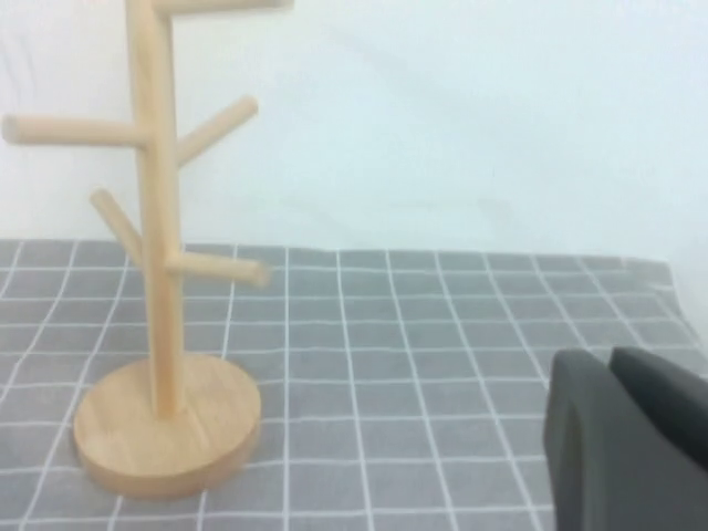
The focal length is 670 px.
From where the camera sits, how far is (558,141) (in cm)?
63.3

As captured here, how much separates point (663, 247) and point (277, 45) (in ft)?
1.425

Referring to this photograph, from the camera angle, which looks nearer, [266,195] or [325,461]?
[325,461]

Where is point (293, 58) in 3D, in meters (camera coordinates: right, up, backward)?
(-0.043, 0.182, -0.567)

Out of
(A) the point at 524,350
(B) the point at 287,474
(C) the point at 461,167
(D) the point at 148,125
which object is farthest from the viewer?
(C) the point at 461,167

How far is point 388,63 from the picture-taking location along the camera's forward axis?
1.895 ft

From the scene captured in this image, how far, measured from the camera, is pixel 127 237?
0.365 meters

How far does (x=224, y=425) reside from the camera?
42.7 centimetres

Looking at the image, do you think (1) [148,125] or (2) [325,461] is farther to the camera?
(2) [325,461]

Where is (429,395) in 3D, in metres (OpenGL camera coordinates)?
(0.061, -0.089, -0.485)

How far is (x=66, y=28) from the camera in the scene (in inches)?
21.85

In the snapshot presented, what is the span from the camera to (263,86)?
57.9 centimetres

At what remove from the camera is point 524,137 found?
0.628 metres

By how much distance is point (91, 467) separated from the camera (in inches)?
15.75

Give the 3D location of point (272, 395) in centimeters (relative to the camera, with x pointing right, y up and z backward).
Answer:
(-5.2, -8.8, -47.7)

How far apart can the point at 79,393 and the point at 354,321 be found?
0.219 m

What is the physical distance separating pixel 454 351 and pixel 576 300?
5.93 inches

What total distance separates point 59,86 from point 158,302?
0.298m

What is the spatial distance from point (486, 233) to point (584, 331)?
5.91 inches

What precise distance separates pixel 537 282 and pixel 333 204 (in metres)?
0.208

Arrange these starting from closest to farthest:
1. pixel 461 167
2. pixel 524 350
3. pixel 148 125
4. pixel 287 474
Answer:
pixel 148 125
pixel 287 474
pixel 524 350
pixel 461 167

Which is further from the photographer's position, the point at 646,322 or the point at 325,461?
the point at 646,322

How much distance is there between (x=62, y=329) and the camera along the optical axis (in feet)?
1.760
